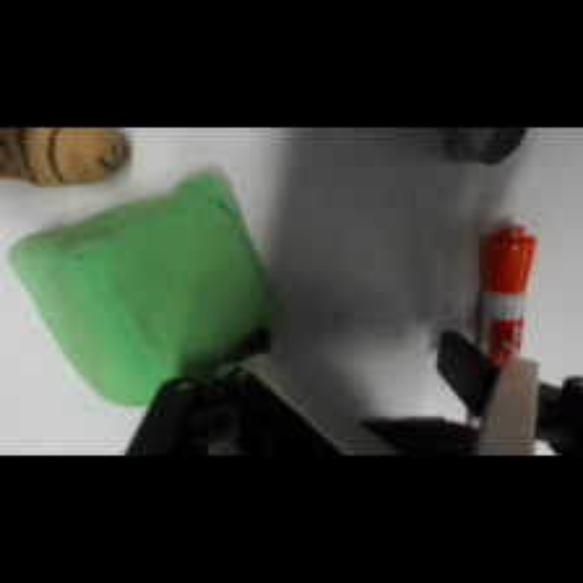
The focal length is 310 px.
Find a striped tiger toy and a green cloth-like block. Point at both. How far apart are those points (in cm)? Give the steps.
Striped tiger toy: pixel (40, 157), depth ≈ 12.1 cm
Green cloth-like block: pixel (141, 295), depth ≈ 11.7 cm
Difference across the image ≈ 6.7 cm
Depth difference = 12.1 - 11.7 = 0.4 cm
Total distance = √(difference across the image² + depth difference²) = √(6.7² + 0.4²) = 6.7 cm
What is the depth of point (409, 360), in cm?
17.1
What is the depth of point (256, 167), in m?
0.138
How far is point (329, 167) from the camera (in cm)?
13.8
